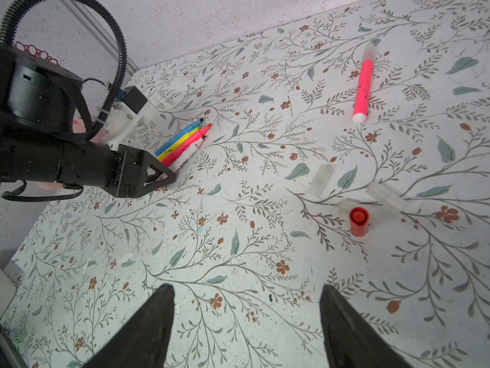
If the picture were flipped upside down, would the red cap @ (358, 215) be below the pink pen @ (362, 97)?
No.
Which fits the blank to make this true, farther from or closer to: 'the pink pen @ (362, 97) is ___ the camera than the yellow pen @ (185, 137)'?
Closer to.
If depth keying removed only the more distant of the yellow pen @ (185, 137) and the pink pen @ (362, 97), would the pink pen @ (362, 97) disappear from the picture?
No.
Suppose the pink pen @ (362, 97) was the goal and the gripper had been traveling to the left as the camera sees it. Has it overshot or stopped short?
Overshot.
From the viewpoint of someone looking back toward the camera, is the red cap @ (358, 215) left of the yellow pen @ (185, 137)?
Yes.
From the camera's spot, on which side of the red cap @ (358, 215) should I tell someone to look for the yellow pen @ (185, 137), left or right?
Left.
